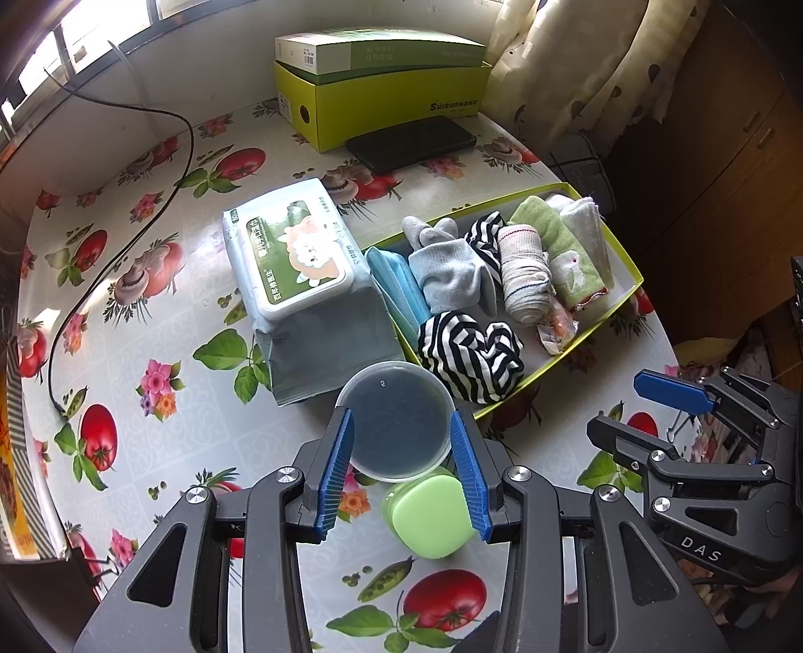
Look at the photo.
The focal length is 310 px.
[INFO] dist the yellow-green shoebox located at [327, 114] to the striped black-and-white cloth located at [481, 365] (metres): 0.310
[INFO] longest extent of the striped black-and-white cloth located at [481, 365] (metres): 0.077
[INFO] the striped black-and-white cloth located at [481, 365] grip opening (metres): 0.054
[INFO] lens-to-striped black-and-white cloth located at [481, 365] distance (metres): 0.195
